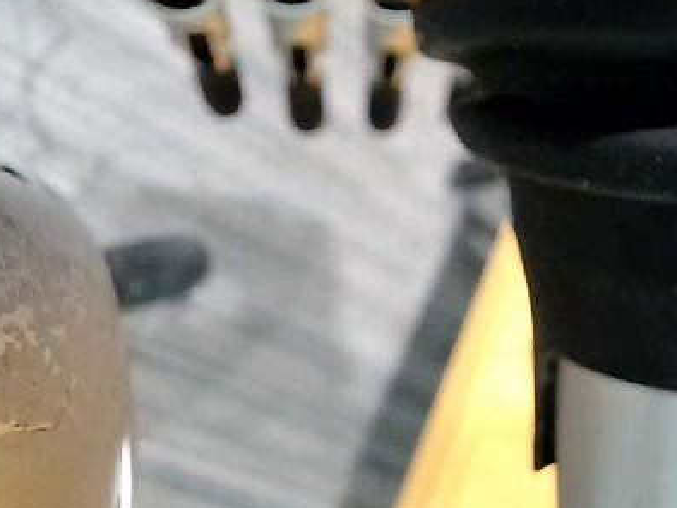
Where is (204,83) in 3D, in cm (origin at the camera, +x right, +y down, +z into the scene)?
(-4.5, -5.7, 17.0)

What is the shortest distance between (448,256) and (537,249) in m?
0.647

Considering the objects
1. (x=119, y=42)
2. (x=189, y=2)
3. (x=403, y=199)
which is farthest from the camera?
(x=403, y=199)

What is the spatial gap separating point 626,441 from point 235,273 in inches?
20.98

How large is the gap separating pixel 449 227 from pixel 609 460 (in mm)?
651

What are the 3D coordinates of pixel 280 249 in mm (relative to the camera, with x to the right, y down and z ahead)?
(-67, -6, 598)

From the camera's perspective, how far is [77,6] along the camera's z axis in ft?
1.645

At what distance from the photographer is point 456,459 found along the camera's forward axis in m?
0.454

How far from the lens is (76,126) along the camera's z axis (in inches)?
19.74

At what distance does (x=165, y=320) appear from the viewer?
21.26 inches

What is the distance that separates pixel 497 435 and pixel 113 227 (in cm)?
41.2

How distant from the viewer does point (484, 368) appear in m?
0.474

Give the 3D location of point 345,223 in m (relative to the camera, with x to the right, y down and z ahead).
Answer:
(0.008, -0.038, 0.635)

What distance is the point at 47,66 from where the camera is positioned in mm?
490

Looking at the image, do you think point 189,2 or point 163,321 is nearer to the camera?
point 189,2

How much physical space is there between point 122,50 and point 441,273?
1.518 ft

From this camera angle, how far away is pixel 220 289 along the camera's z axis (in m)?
0.566

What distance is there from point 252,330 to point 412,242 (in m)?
0.236

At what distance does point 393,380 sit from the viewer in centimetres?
65.8

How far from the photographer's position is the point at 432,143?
2.282ft

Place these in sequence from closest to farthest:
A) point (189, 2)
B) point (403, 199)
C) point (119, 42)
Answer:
point (189, 2) → point (119, 42) → point (403, 199)

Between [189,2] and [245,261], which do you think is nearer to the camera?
[189,2]

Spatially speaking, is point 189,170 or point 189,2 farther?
point 189,170
